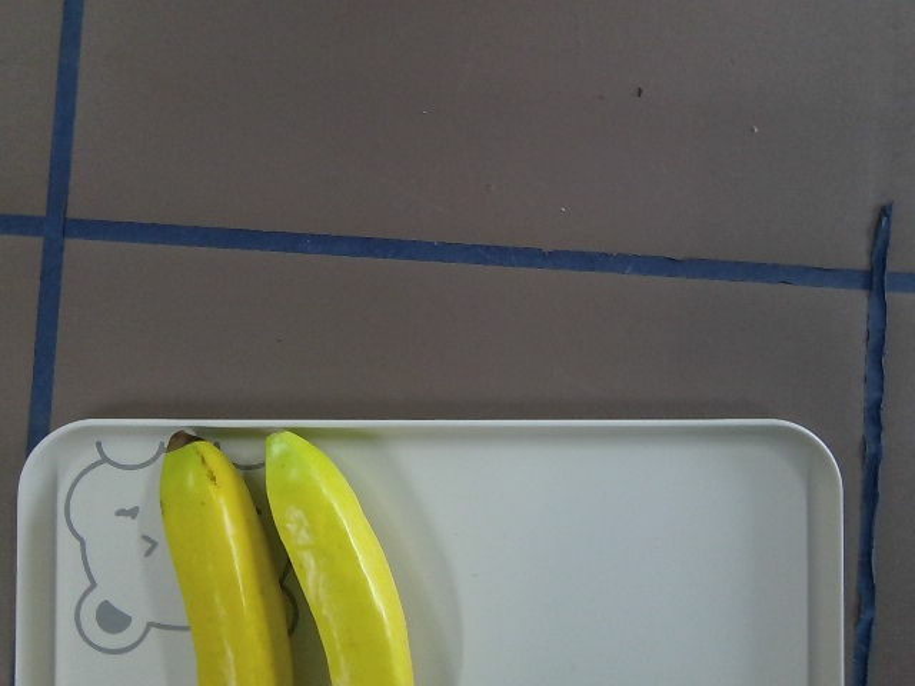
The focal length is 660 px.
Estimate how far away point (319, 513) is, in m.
0.286
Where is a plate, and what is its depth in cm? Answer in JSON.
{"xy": [589, 553], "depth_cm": 32.0}
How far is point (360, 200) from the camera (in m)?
0.323
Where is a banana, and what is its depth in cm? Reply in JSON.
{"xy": [329, 539], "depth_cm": 28.5}
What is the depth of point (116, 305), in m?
0.317
